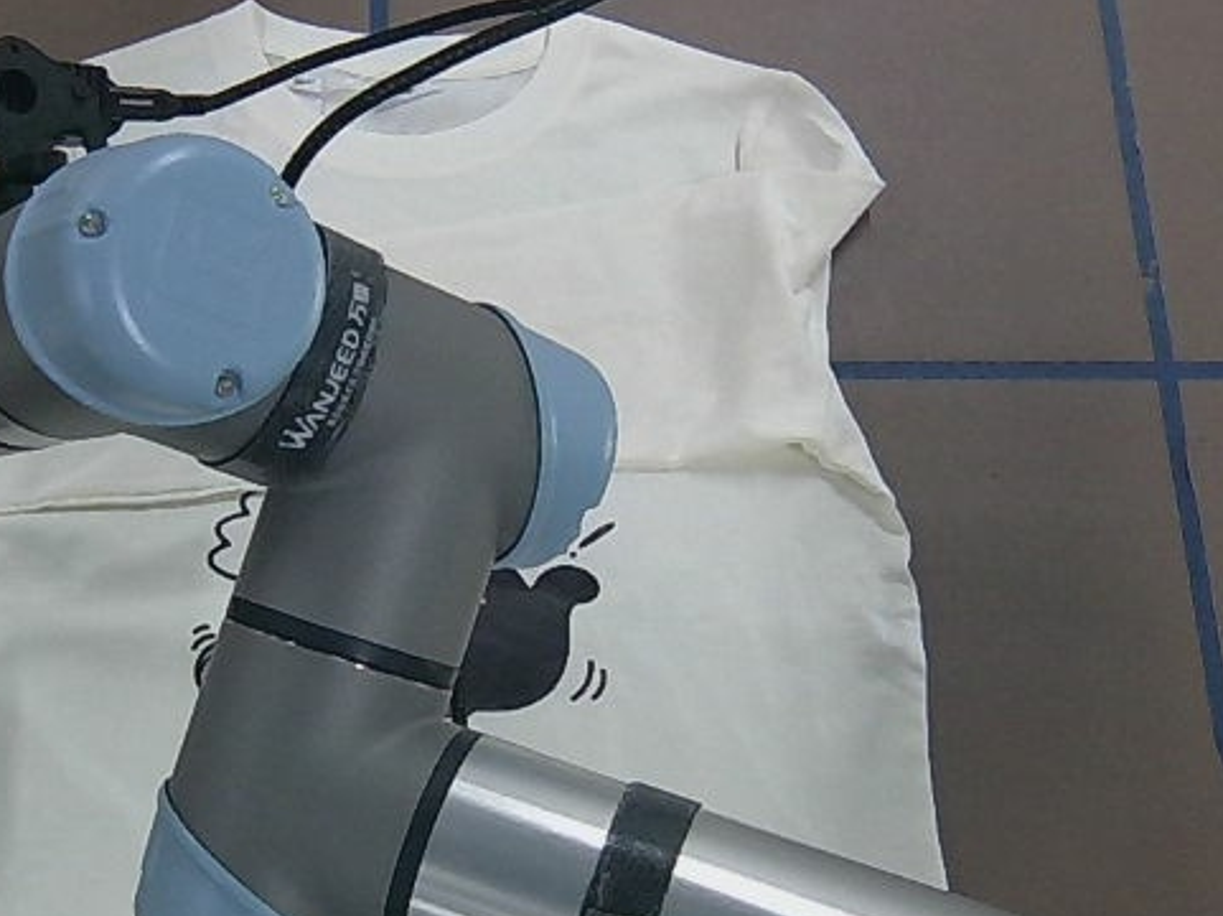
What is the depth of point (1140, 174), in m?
0.94
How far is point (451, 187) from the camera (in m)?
0.94
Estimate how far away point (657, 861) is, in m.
0.50
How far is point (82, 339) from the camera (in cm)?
46.2
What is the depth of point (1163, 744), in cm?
83.1
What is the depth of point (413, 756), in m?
0.52
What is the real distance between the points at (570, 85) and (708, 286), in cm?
14.4
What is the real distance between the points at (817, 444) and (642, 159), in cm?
18.8
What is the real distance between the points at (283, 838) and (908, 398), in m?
0.50
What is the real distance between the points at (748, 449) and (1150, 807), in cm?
25.0
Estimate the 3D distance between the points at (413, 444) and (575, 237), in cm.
43.5
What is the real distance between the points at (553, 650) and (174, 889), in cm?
34.2
